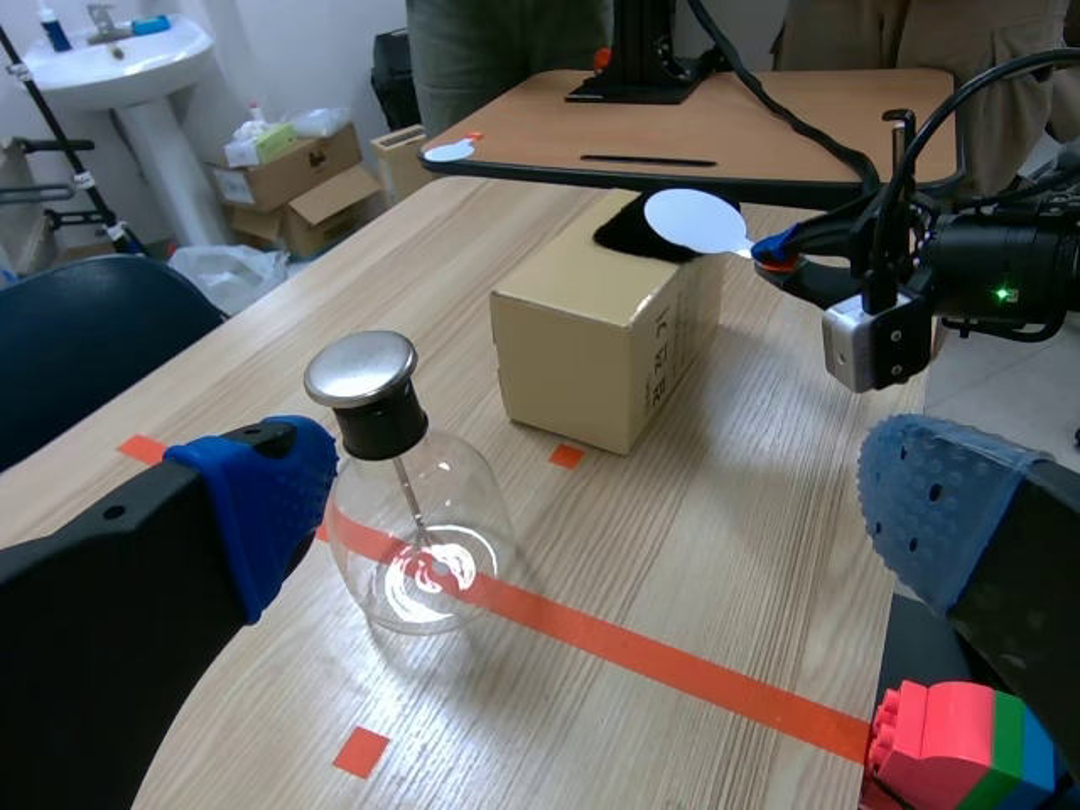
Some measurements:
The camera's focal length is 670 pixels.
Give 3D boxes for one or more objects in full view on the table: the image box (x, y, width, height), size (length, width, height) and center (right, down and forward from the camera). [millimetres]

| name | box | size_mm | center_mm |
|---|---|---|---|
| clear glass bottle | [305, 331, 208, 303] | [78, 62, 153] | [-64, 49, 325] |

